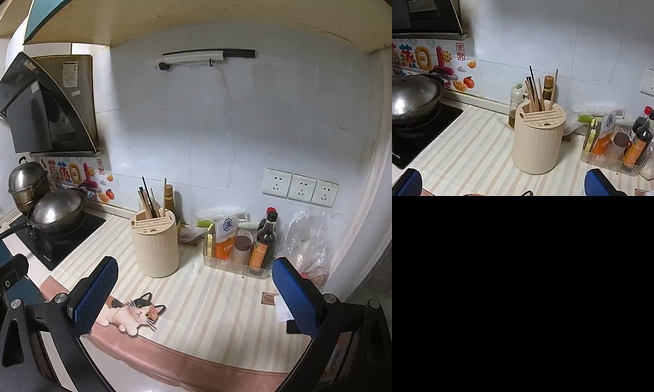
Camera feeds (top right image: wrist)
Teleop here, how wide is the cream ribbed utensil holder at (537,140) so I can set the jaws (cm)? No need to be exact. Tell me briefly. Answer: Approximately 14 cm.
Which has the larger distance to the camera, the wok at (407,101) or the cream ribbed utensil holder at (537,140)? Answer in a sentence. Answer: It would be the wok.
